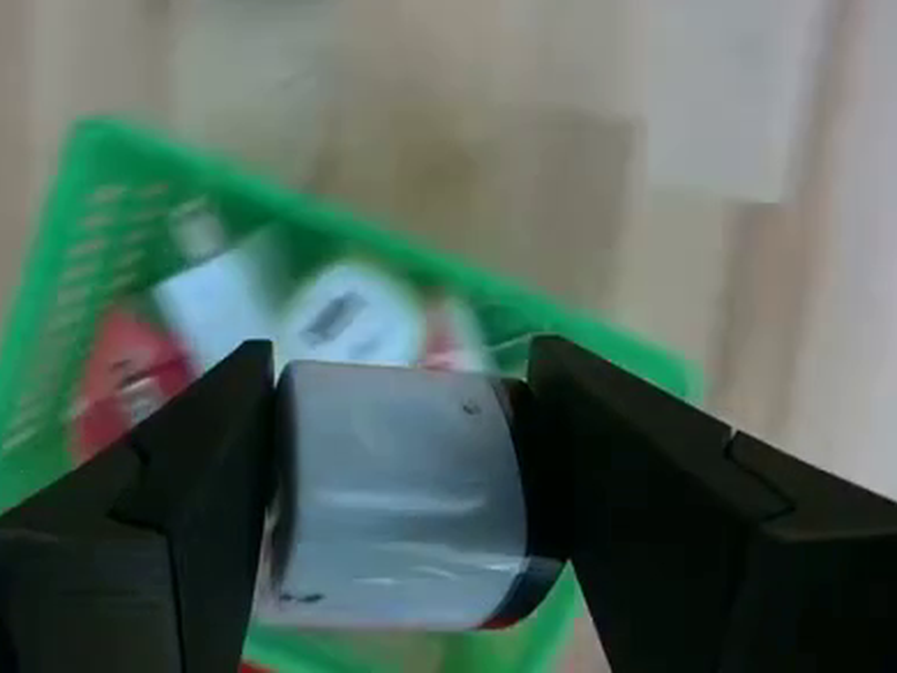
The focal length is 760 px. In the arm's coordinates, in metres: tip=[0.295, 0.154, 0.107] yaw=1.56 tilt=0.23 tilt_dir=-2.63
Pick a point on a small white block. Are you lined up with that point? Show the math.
Small white block: at (390, 489)
Spot straight below the gripper: (424, 380)
Error right in the picture ≈ -0.003 m
Error up in the picture ≈ -0.005 m
Picture right, in the arm's axes = (cos(yaw), sin(yaw)) = (cos(1.56), sin(1.56)) = (0.011, 1.000)
Picture up, in the arm's axes = (-sin(yaw), cos(yaw)) = (-1.000, 0.011)
Move = error right * picture right + error up * picture up = -0.003 * (0.011, 1.000) + (-0.005) * (-1.000, 0.011) = (0.005, -0.003) m
Goal = tip + move = (0.295, 0.154) + (0.005, -0.003) = (0.300, 0.151) m
Distance to move = sqrt(0.005^2 + (-0.003)^2) = 0.006 m
Lined up (within 0.02 m)? 0.006 < 0.02, so yes
